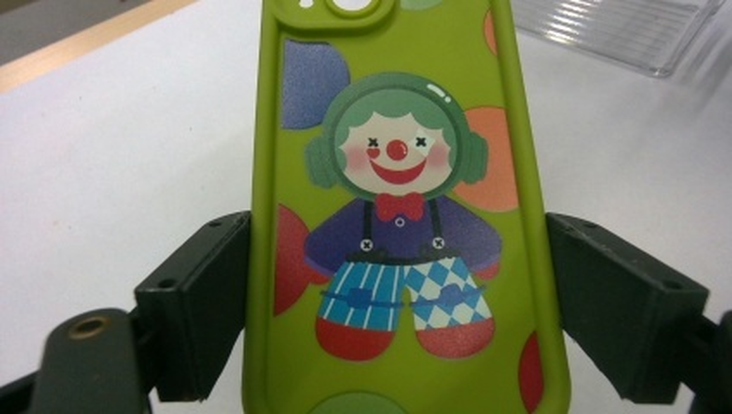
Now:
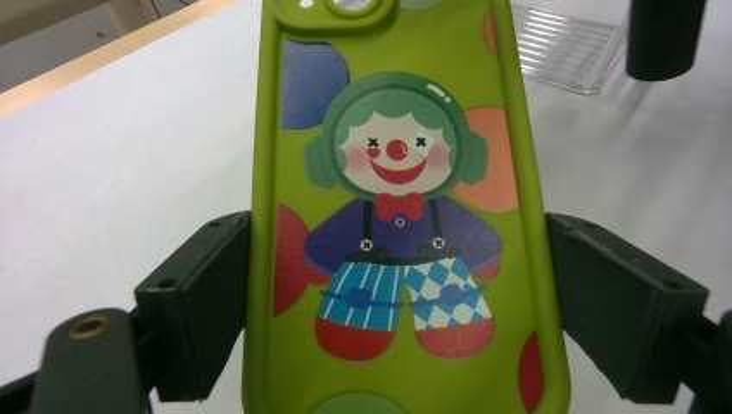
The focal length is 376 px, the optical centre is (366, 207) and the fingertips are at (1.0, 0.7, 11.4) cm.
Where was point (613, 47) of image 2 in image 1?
[694, 28]
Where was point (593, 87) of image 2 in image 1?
[664, 69]
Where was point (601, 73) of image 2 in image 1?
[675, 55]
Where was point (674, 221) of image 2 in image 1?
out of view
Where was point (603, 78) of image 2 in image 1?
[677, 60]
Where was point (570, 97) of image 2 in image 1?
[638, 78]
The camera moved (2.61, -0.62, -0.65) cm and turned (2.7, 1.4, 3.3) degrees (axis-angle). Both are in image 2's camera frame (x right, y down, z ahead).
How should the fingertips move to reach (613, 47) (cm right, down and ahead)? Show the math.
In image 1: (694, 28)
Lens distortion: small
Corrected for the turn = (694, 28) rotated by (-2.7, -1.4, -3.3) degrees = (662, 35)
Shift in x = 662 - 613 = 49 px
Pixels from centre = 662 - 366 = 296 px
Depth = (focal length × move right - pixels from centre × move ahead) / shift = (376 × 2.61 - 296 × (-0.65)) / 49 = (981.36 - (-192.4)) / 49 = 1173.76 / 49 = 24.0 cm
Right of the camera ≈ 16.0 cm
Down from the camera ≈ -10.3 cm
From the fingertips = (right, down, depth) - fingertips = (16.0, -10.3, 24.0) - (1.0, 0.7, 11.4) = (15.0, -11.0, 12.6) cm
Would the fingertips close on that exact spot? no
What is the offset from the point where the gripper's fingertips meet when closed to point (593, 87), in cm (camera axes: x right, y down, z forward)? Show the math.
In image 1: (664, 69)
Lens distortion: small
Corrected for the turn = (664, 69) rotated by (-2.7, -1.4, -3.3) degrees = (637, 75)
Shift in x = 637 - 593 = 44 px
Pixels from centre = 637 - 366 = 271 px
Depth = (focal length × move right - pixels from centre × move ahead) / shift = (376 × 2.61 - 271 × (-0.65)) / 44 = (981.36 - (-176.15)) / 44 = 1157.51 / 44 = 26.3 cm
Right of the camera ≈ 16.0 cm
Down from the camera ≈ -8.5 cm
From the fingertips = (right, down, depth) - fingertips = (16.0, -8.5, 26.3) - (1.0, 0.7, 11.4) = (15.0, -9.2, 14.9) cm
Would the fingertips close on that exact spot? no
